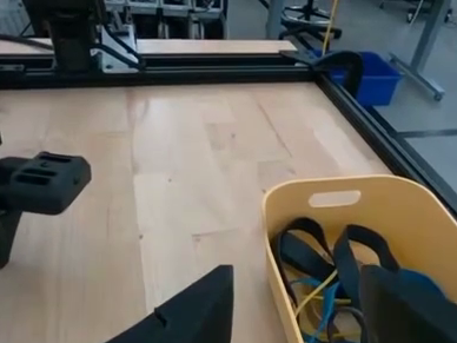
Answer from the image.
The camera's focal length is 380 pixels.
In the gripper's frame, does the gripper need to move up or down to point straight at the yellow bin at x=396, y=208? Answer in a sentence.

For pointing at the yellow bin at x=396, y=208, the required vertical shift in the gripper's own frame is down.

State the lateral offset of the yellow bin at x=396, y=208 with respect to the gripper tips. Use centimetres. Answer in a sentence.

I need to move sideways to line up with the yellow bin at x=396, y=208, and the move is 11 centimetres to the right.

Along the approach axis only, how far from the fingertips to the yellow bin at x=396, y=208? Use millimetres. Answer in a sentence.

The approach-axis offset between the TCP and the yellow bin at x=396, y=208 is 212 millimetres.

